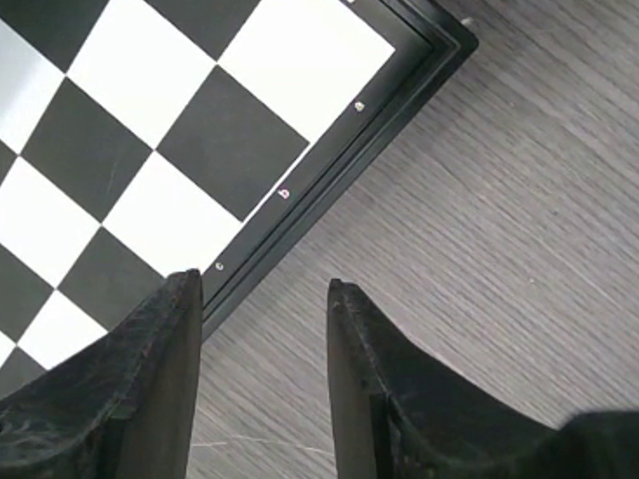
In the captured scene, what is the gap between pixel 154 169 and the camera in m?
0.23

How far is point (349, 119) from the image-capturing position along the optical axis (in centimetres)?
20.8

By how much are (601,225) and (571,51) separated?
0.05 metres

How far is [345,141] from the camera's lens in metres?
0.21

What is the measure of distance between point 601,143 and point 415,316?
3.16 inches

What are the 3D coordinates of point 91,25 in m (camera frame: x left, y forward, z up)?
(0.067, 0.215, 0.063)

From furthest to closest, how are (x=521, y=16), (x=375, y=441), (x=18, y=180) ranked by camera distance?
(x=18, y=180)
(x=521, y=16)
(x=375, y=441)

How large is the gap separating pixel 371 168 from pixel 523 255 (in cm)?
5.3

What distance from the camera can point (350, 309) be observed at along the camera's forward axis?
122mm

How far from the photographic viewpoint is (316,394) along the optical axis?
0.28m

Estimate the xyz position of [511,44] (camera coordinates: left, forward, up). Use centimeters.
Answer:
(-5.2, 20.9, 5.4)

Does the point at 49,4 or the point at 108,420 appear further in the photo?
the point at 49,4

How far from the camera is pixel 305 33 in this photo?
20.1 centimetres

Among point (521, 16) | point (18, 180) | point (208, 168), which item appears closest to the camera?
point (521, 16)

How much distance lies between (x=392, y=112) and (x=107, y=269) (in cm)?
11.4

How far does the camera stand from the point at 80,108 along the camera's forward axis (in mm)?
228

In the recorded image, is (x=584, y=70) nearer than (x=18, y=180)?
Yes

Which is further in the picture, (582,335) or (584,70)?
(582,335)

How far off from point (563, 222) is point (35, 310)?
18.3 cm

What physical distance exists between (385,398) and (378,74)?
5.13 inches

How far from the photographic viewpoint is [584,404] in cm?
25.1

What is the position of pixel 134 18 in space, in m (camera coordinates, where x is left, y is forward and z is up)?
(0.053, 0.211, 0.064)

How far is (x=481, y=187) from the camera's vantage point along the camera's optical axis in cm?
22.8
